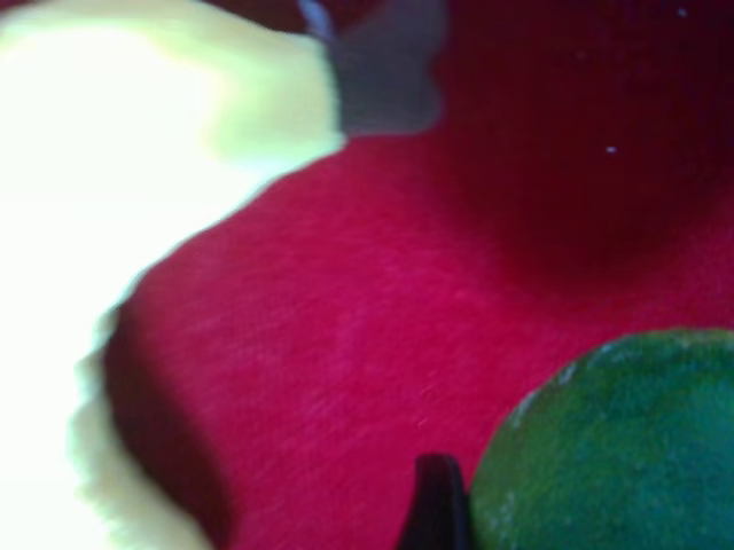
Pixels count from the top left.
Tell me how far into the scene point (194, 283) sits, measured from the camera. 16.6 cm or so.
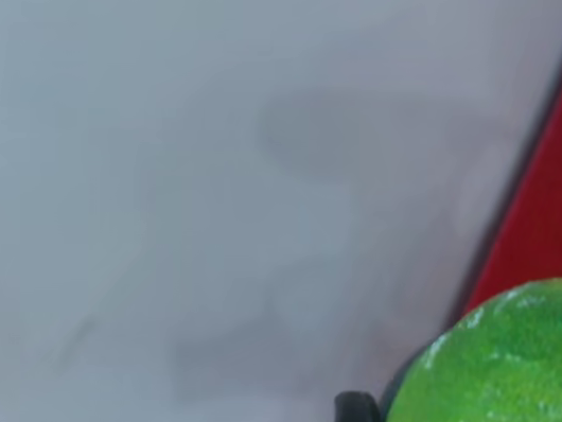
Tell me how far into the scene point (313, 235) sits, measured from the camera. 29.0 cm or so.
